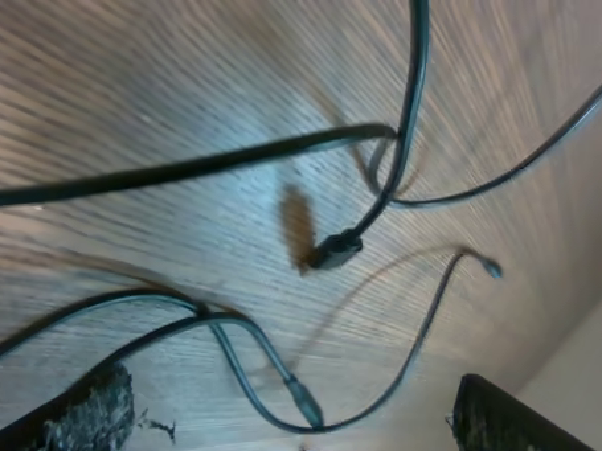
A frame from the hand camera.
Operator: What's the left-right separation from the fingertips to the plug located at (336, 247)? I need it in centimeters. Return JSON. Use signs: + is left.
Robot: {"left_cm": -1.5}
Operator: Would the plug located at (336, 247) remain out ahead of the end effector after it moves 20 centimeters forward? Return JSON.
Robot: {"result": false}
